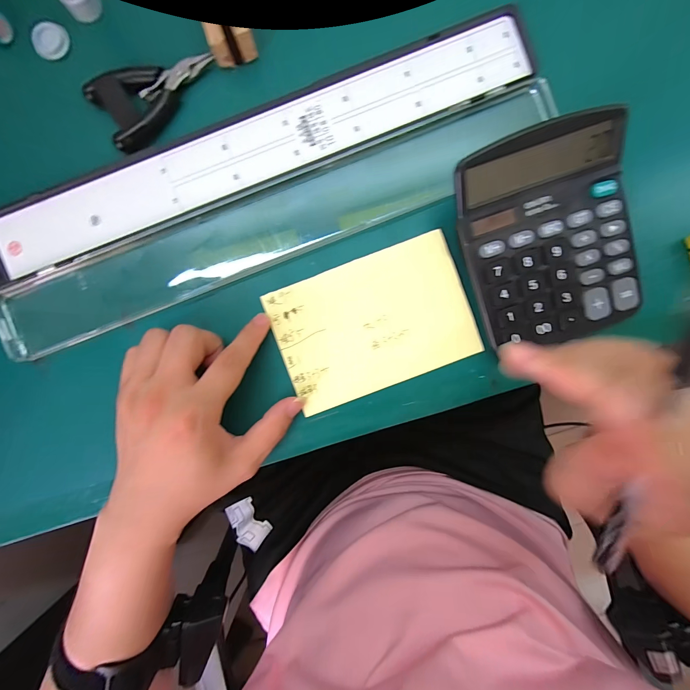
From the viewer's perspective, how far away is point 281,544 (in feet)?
1.319

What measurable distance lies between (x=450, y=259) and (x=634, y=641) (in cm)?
31.3

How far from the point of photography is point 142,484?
0.211 meters

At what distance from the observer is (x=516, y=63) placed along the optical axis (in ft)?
0.797

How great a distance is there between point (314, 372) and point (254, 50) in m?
0.252

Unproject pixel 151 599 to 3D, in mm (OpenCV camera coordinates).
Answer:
(-139, 182, 229)

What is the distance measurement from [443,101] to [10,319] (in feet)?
1.231

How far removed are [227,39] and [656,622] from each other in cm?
52.2

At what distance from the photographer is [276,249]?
0.256 metres

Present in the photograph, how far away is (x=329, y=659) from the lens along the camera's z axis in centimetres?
24.1

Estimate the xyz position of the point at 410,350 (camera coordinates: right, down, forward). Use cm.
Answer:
(5.2, 0.4, 25.4)

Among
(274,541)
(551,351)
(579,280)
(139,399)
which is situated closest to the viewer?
(551,351)

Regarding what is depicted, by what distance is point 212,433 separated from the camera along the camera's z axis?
21.1cm

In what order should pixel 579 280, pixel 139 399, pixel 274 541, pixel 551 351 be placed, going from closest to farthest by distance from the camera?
pixel 551 351, pixel 139 399, pixel 579 280, pixel 274 541

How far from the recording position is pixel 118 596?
220 mm

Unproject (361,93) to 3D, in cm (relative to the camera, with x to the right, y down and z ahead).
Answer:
(1.3, -19.2, 24.4)

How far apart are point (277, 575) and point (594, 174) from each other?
48.9 centimetres

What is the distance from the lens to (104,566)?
21.7 centimetres

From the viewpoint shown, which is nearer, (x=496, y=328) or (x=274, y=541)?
(x=496, y=328)

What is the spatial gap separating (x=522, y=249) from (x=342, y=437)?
19.2cm

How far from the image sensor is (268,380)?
25.3 cm

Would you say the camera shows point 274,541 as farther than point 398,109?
Yes

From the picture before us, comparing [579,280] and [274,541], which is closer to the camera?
[579,280]
